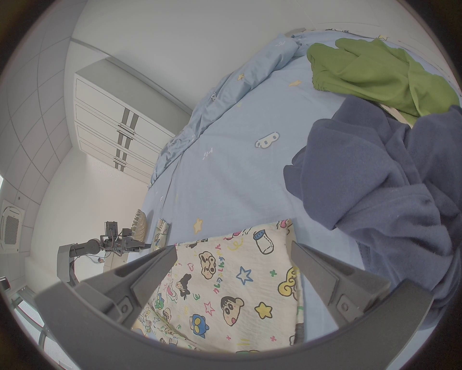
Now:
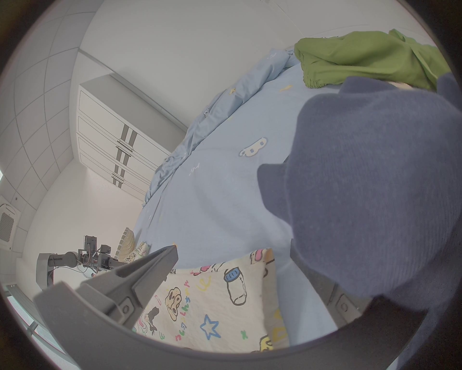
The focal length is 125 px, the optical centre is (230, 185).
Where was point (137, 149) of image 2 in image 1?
[138, 132]
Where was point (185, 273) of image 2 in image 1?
[218, 239]
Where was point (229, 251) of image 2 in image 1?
[254, 220]
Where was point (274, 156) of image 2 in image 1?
[286, 150]
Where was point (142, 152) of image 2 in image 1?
[144, 134]
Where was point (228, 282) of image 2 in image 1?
[256, 240]
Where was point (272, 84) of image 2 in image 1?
[281, 74]
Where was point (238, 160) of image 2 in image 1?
[254, 150]
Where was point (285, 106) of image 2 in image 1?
[294, 103]
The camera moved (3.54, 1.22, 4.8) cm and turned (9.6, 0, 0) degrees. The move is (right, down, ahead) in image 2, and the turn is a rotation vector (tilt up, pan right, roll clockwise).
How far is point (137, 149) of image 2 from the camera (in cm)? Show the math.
Match in image 1: (138, 132)
Lens distortion: too large to triangulate
Depth by eye ≈ 124.2 cm
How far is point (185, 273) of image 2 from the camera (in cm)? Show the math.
Match in image 1: (218, 239)
Lens distortion: too large to triangulate
Depth by eye ≈ 14.2 cm
